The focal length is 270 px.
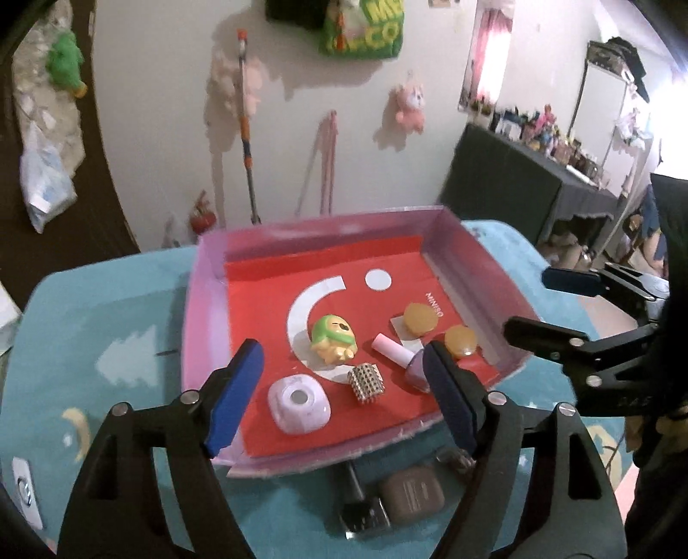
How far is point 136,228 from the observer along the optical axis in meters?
1.059

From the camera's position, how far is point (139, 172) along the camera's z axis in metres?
0.884

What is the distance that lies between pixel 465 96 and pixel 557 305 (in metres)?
1.304

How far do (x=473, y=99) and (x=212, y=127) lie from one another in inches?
52.26

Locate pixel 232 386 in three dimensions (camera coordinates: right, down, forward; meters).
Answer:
(-0.039, 0.040, 0.082)

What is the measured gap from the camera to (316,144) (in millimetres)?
1108

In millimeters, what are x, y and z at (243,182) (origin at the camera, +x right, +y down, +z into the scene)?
(-458, -431, 1127)

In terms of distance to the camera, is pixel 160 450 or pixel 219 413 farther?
pixel 160 450

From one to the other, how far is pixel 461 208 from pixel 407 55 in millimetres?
900

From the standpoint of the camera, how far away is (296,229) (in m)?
0.293

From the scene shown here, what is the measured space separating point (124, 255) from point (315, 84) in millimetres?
1192

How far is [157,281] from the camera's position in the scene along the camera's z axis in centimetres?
29.0

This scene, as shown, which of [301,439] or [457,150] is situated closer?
[301,439]

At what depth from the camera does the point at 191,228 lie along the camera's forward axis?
3.708 ft

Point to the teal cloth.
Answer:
(108, 327)

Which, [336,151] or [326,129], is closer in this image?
[326,129]

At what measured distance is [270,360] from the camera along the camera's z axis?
0.786ft

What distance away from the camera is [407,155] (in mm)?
1277
